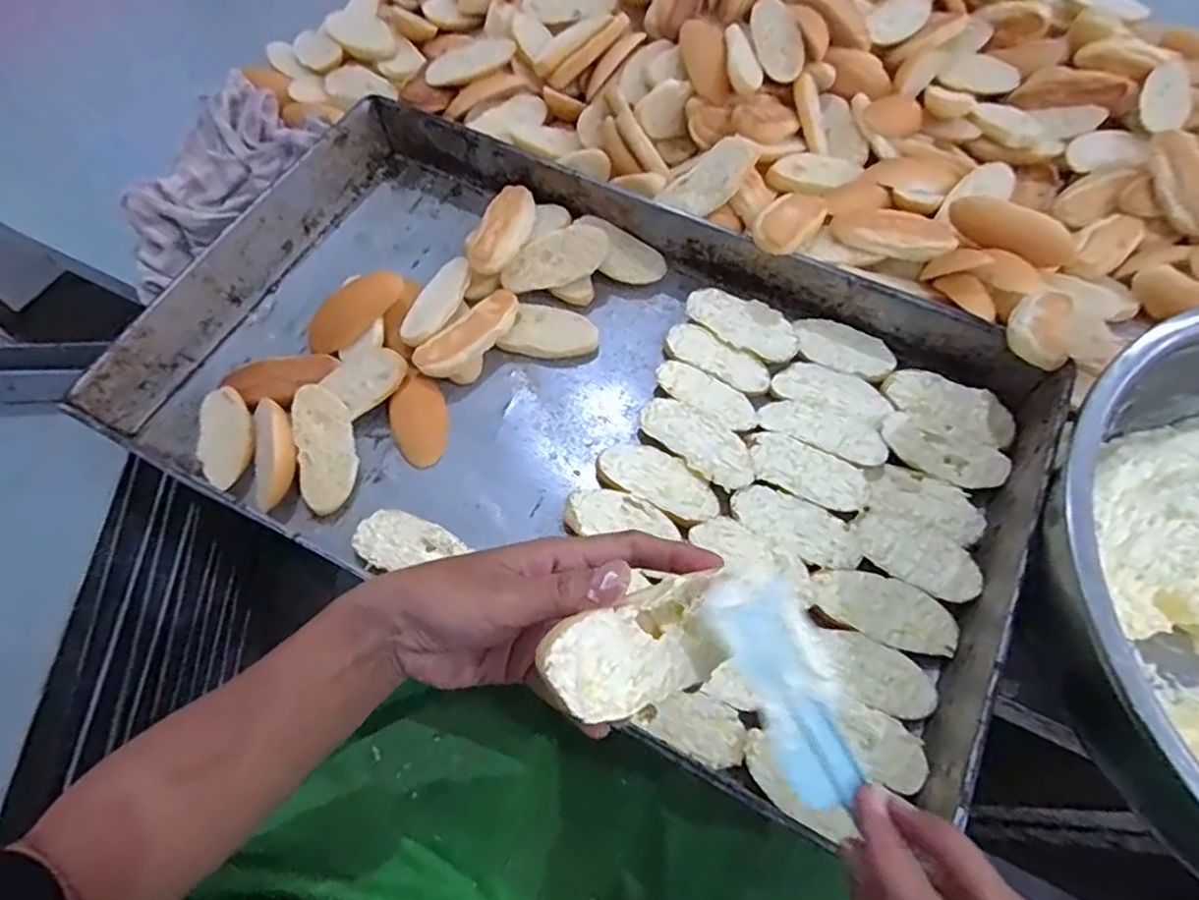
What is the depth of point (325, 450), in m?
0.471
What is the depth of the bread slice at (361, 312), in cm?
52.0
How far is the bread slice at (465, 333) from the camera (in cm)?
51.0
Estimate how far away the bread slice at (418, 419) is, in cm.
49.6
